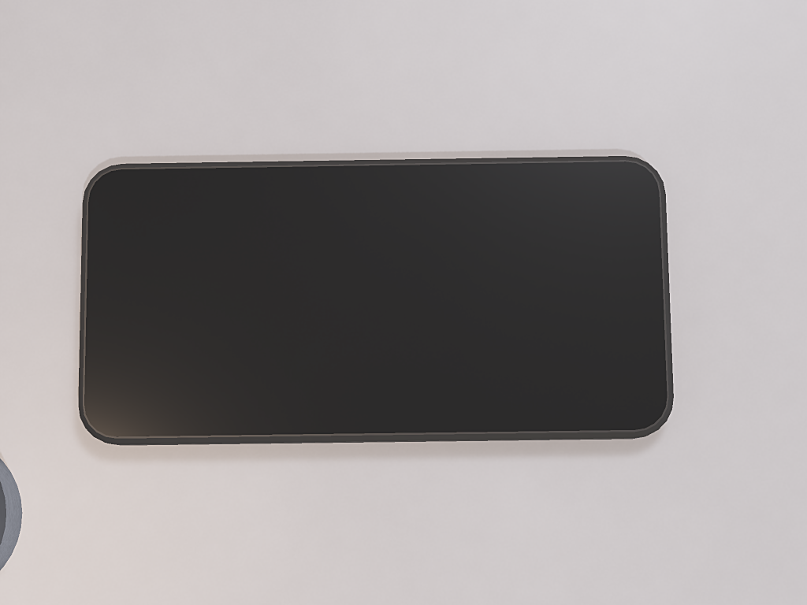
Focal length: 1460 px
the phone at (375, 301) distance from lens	383 mm.
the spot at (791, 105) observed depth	398 mm.
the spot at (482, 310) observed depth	383 mm.
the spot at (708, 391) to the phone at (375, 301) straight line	92 mm.
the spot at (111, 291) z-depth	385 mm.
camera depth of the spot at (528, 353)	381 mm.
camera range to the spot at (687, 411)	386 mm.
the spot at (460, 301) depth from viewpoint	383 mm.
